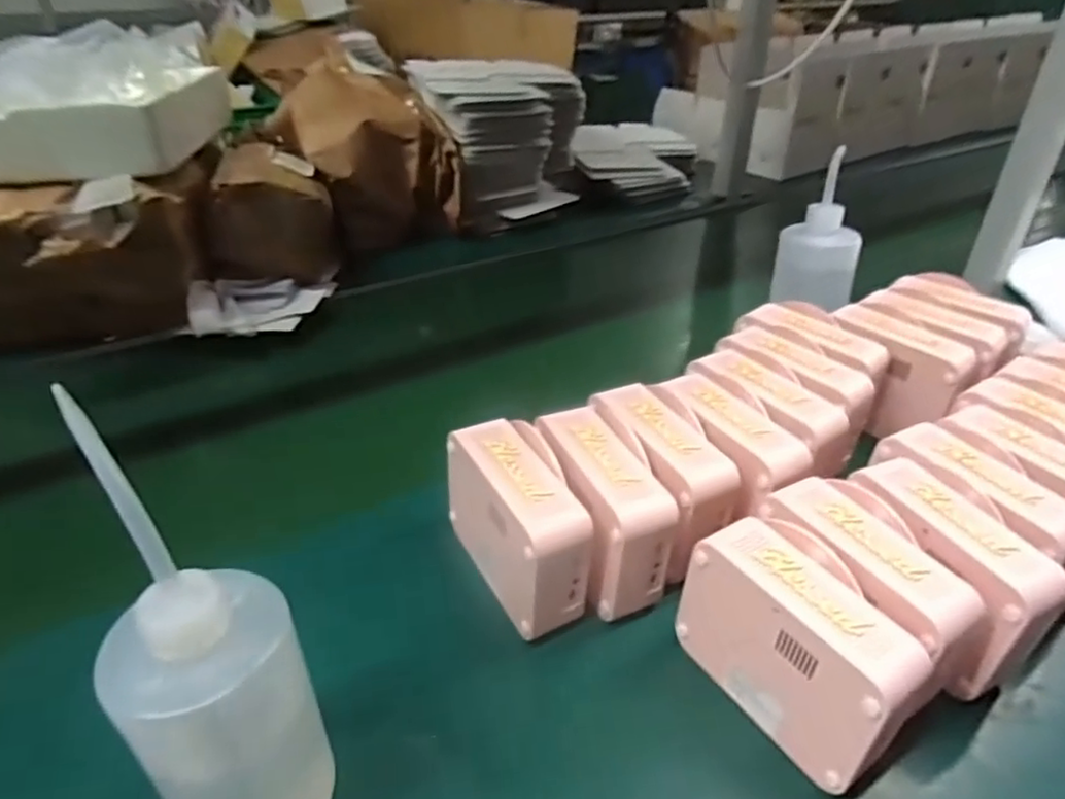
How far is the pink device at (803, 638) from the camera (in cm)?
39.8
